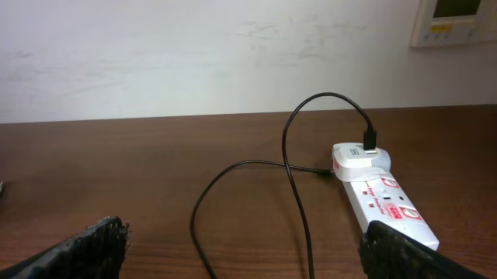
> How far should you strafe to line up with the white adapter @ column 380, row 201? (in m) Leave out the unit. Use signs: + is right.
0.161
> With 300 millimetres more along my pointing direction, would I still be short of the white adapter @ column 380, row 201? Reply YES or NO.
NO
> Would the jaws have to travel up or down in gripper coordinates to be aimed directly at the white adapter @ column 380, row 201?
down
